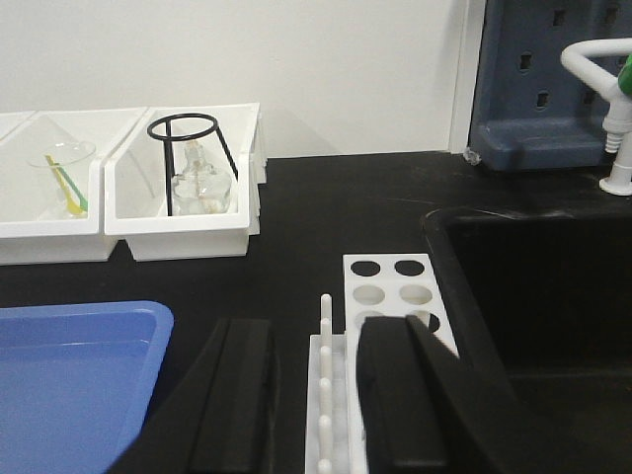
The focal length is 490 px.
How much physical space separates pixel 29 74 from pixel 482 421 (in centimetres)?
82.3

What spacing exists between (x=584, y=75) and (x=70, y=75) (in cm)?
66.8

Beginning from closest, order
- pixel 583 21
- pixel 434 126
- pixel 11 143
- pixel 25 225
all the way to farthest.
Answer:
pixel 25 225 < pixel 11 143 < pixel 583 21 < pixel 434 126

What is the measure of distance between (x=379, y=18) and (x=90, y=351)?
1.787ft

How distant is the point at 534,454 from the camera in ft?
0.216

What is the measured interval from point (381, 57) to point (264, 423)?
689 mm

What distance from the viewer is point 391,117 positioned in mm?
756

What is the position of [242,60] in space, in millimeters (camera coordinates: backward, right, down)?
(-710, -109, -236)

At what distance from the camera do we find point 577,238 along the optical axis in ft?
2.026

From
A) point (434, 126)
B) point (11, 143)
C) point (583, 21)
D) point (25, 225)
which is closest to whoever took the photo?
point (25, 225)

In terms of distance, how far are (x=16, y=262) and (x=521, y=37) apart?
2.279 feet

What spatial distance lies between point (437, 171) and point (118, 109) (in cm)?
46.1

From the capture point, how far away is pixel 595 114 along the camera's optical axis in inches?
28.44

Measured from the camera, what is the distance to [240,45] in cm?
69.9

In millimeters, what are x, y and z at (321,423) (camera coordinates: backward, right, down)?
(-335, 2, 135)

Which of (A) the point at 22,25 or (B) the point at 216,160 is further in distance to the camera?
(A) the point at 22,25

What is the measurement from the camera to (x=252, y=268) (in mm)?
547

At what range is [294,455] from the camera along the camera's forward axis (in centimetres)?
35.9

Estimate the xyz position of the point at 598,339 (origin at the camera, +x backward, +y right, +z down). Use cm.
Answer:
(-70.2, 39.4, 16.2)

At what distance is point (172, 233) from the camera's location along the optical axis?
523 millimetres

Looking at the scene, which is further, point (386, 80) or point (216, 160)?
point (386, 80)

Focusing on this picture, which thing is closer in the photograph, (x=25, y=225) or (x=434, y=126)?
(x=25, y=225)

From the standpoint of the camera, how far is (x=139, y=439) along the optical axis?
0.075 metres
